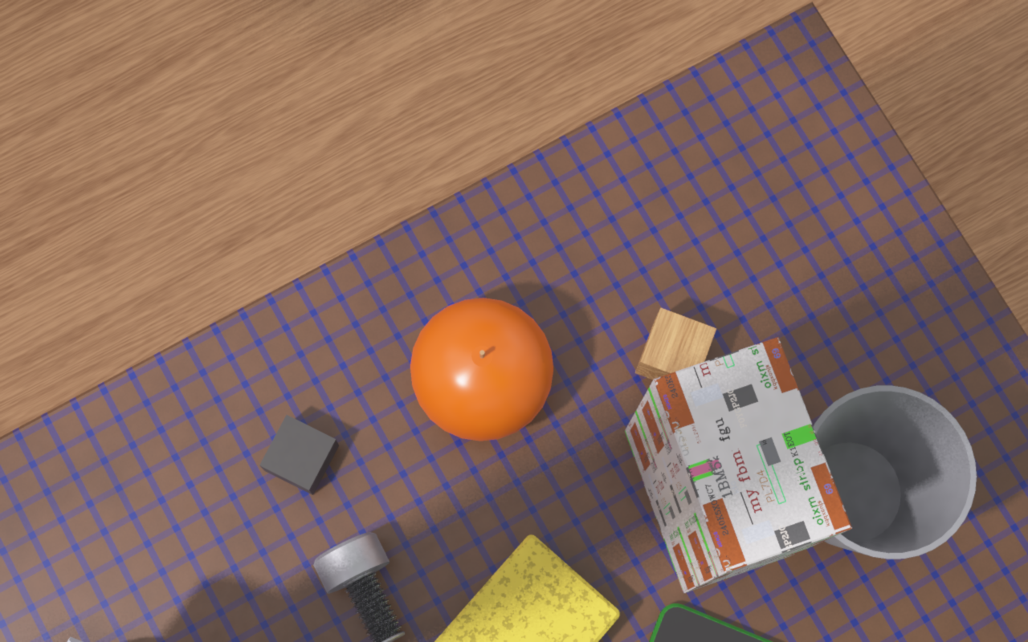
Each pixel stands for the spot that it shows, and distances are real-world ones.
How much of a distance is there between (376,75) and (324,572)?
1.175m

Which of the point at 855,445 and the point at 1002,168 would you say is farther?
the point at 1002,168

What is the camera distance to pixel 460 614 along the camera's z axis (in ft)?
2.991

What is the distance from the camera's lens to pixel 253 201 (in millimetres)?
1967

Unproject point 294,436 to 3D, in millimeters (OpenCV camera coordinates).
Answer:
(-122, 64, 934)

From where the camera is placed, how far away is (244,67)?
2003 mm

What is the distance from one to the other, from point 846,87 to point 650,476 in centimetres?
27.3

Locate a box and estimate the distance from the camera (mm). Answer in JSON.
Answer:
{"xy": [733, 465], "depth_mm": 795}

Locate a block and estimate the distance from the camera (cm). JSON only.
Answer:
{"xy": [299, 454], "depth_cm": 93.2}

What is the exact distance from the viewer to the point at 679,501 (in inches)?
33.40

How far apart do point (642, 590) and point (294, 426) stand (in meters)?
0.215

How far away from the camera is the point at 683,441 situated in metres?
0.797

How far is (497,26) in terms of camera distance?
2.021m

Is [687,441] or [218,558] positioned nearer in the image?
[687,441]

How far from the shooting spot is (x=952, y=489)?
2.902 ft

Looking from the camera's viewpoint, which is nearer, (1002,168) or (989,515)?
(989,515)

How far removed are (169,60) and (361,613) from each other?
1.230m

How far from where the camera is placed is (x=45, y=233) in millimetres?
1953

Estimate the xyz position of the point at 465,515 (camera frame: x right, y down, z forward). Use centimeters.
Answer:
(-2.7, 11.0, 95.1)
